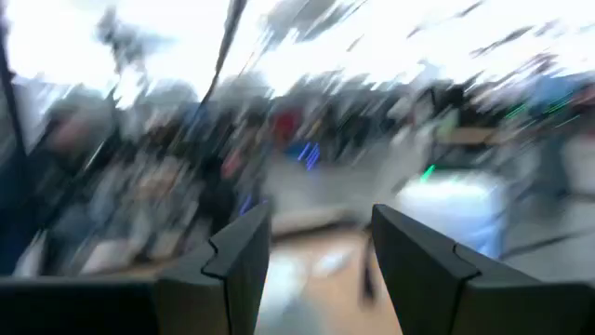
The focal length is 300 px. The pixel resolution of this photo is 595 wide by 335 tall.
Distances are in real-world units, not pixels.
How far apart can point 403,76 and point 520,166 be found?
5.634 feet

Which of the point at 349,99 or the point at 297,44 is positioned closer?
the point at 297,44

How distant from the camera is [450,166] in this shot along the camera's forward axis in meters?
3.510

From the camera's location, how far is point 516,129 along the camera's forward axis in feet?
10.402

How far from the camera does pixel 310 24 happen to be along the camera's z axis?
3879 millimetres

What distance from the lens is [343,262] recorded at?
66.1 cm

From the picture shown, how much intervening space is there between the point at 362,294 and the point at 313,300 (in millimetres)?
86

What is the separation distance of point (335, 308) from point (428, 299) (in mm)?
478

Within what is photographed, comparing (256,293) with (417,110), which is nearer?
(256,293)

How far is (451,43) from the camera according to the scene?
3767 millimetres

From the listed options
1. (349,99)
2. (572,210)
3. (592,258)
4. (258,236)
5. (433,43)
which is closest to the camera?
(258,236)

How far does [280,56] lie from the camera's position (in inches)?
153.48

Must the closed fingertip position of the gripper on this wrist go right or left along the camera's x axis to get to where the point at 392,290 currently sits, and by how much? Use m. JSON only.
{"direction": "right", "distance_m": 0.018}

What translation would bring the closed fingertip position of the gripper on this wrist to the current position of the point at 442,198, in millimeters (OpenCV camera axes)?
(151, 17, 222)

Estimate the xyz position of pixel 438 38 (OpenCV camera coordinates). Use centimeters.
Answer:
(180.2, -161.5, 378.2)

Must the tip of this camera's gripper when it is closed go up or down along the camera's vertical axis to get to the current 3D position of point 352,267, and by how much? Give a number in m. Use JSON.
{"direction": "down", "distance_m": 0.193}

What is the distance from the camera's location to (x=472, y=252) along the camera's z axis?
7.0 centimetres

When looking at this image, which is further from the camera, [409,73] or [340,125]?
[340,125]

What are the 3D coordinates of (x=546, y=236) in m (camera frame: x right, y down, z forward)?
(2.079, 0.582, 2.478)

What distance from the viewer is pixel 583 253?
2173 millimetres

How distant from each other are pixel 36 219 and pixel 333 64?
378.1 centimetres

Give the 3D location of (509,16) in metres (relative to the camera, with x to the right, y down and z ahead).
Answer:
(2.603, -1.824, 3.627)

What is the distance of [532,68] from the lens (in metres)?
3.427

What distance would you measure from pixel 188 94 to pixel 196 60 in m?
0.357

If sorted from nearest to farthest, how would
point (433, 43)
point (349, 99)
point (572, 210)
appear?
point (572, 210)
point (433, 43)
point (349, 99)

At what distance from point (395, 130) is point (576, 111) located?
208.9 centimetres

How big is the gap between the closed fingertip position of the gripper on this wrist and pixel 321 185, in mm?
4645
